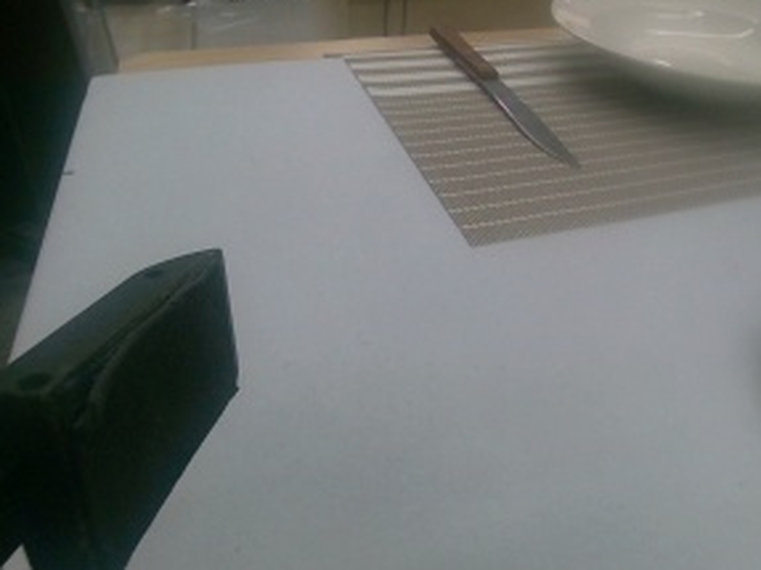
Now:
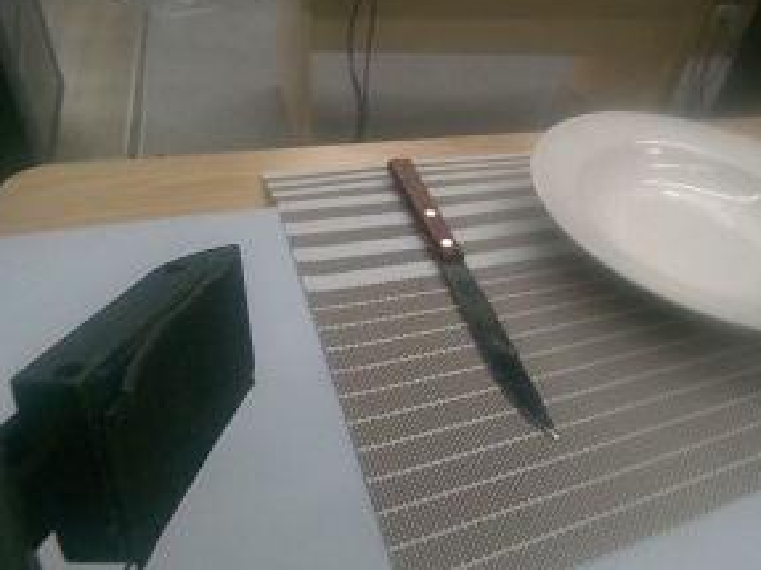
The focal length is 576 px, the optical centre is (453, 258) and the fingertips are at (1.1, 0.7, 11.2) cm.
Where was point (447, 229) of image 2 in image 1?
[483, 60]
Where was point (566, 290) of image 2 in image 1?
[586, 98]
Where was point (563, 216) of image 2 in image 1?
[583, 33]
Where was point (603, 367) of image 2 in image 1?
[618, 134]
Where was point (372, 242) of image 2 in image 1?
[422, 73]
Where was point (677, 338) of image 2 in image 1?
[683, 122]
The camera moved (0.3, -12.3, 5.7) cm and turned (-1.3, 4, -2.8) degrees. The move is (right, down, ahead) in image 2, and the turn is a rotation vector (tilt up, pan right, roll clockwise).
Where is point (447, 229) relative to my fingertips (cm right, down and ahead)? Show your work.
Same point in image 1: (483, 60)
Lens distortion: small
Corrected for the turn = (483, 60) rotated by (1.3, -4, 2.8) degrees = (453, 46)
Disparity in y = 46 − 229 = -183 px
Pixels from centre = 46 − 258 = -212 px
Depth = (focal length × move down − pixels from centre × move ahead) ÷ disparity = (576 × (-12.3) − (-212) × 5.7) ÷ (-183) = (-7084.8 − (-1208.4)) ÷ (-183) = -5876.4 ÷ (-183) = 32.1 cm
Right of the camera = (x − centre x) × depth ÷ focal length = (447 − 453) × 32.1 ÷ 576 = -0.3 cm
Down from the camera = (y − centre y) × depth ÷ focal length = (229 − 258) × 32.1 ÷ 576 = -1.6 cm
Offset = (right, down, depth) − fingertips = (-0.3, -1.6, 32.1) − (1.1, 0.7, 11.2) = (-1.4, -2.3, 20.9) cm
Between the fingers? no
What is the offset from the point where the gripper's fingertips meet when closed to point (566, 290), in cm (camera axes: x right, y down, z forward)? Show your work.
Same point in image 1: (586, 98)
Lens distortion: small
Corrected for the turn = (586, 98) rotated by (1.3, -4, 2.8) degrees = (553, 92)
Disparity in y = 92 − 290 = -198 px
Pixels from centre = 92 − 258 = -166 px
Depth = (focal length × move down − pixels from centre × move ahead) ÷ disparity = (576 × (-12.3) − (-166) × 5.7) ÷ (-198) = (-7084.8 − (-946.2)) ÷ (-198) = -6138.6 ÷ (-198) = 31.0 cm
Right of the camera = (x − centre x) × depth ÷ focal length = (566 − 453) × 31.0 ÷ 576 = 6.1 cm
Down from the camera = (y − centre y) × depth ÷ focal length = (290 − 258) × 31.0 ÷ 576 = 1.7 cm
Offset = (right, down, depth) − fingertips = (6.1, 1.7, 31.0) − (1.1, 0.7, 11.2) = (5.0, 1.0, 19.8) cm
Between the fingers? no
